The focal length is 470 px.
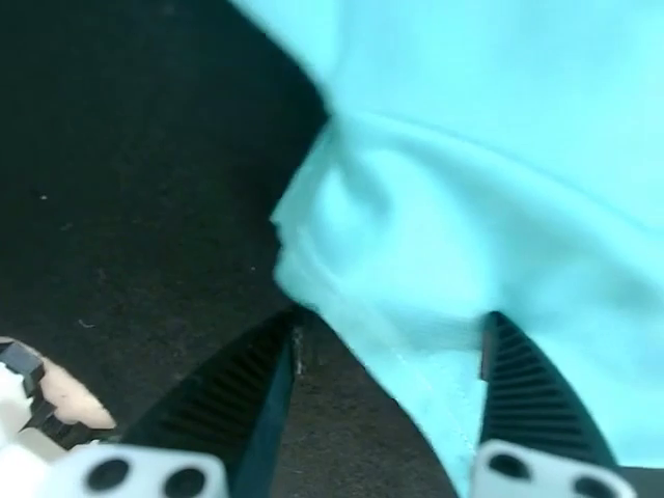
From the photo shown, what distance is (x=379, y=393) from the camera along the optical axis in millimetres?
154

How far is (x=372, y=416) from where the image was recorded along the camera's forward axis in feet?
0.528

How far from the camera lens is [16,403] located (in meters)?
0.191

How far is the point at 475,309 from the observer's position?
0.413ft

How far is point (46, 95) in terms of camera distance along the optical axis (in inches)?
4.74

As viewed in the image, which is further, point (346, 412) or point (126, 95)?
point (346, 412)

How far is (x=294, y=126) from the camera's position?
0.113m

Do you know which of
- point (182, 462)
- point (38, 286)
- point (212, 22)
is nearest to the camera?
point (182, 462)

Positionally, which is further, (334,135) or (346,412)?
(346,412)

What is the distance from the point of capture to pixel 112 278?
15.1cm

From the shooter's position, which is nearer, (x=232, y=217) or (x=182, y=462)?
(x=182, y=462)

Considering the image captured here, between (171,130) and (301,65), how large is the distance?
38 mm

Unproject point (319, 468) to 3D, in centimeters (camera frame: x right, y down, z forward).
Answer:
(-0.3, 8.8, 18.3)

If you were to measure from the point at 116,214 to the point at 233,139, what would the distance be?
45 millimetres

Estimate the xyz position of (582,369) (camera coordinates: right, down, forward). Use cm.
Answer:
(6.9, 3.5, 12.8)

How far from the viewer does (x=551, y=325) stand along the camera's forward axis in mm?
124

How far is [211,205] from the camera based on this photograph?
0.421 feet

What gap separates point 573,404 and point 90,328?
15.0 centimetres

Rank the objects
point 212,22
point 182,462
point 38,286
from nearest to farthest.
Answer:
point 182,462 < point 212,22 < point 38,286

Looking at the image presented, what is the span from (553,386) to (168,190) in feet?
0.339

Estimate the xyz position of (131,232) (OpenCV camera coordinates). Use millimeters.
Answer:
(-57, -3, 139)

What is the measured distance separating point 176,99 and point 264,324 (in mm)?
59

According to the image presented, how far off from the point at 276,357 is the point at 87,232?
76mm
